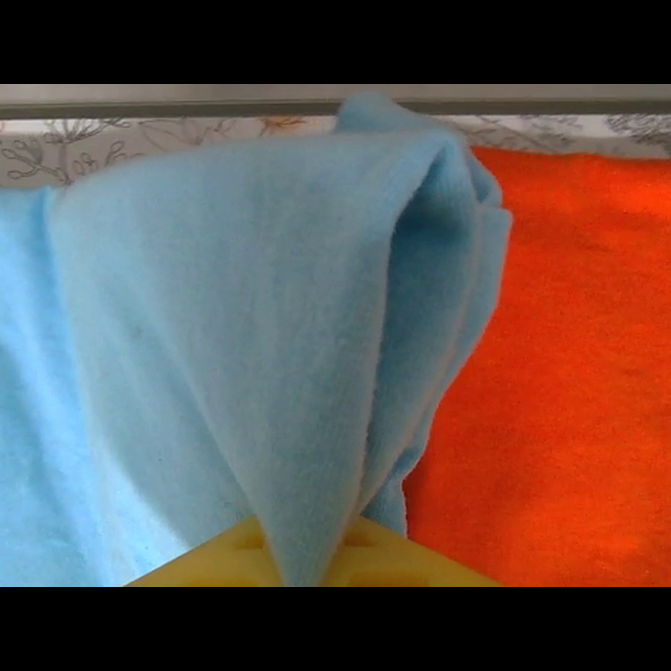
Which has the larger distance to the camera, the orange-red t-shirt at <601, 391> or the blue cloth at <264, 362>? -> The orange-red t-shirt
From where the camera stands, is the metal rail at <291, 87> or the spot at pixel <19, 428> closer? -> The spot at pixel <19, 428>
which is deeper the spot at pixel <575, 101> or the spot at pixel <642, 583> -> The spot at pixel <575, 101>
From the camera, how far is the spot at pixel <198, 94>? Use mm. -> 236 mm
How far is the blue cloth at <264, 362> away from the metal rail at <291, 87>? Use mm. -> 191 mm
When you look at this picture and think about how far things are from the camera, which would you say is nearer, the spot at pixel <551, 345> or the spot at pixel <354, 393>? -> The spot at pixel <354, 393>
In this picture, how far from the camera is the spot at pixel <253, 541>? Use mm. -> 80 mm
